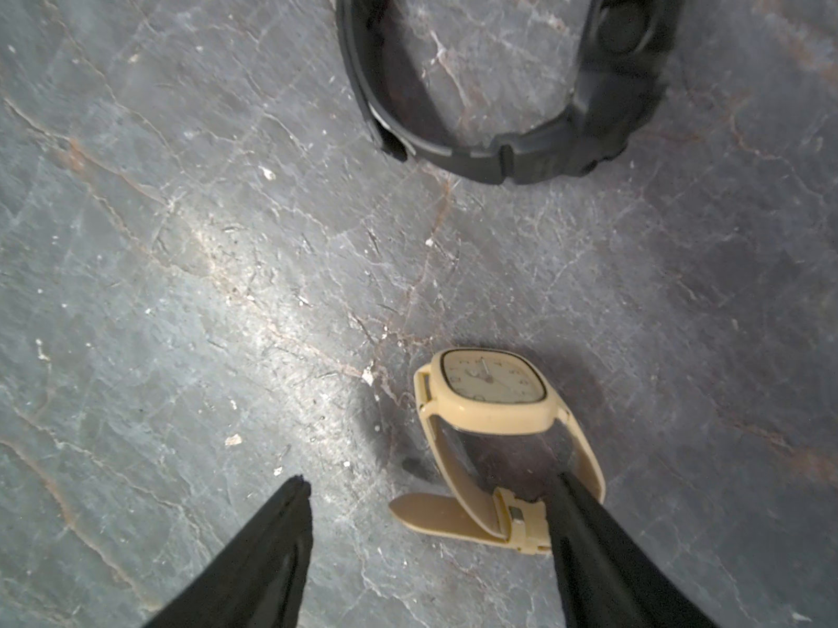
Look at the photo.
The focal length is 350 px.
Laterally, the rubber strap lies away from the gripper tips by 1 cm right.
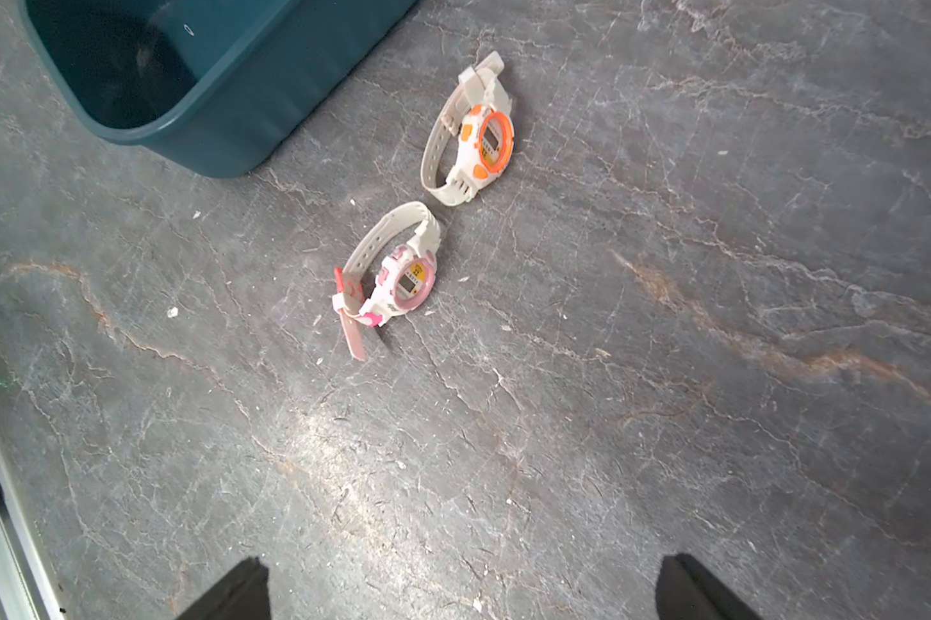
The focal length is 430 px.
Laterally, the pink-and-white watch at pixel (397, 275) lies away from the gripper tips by 3 cm left.
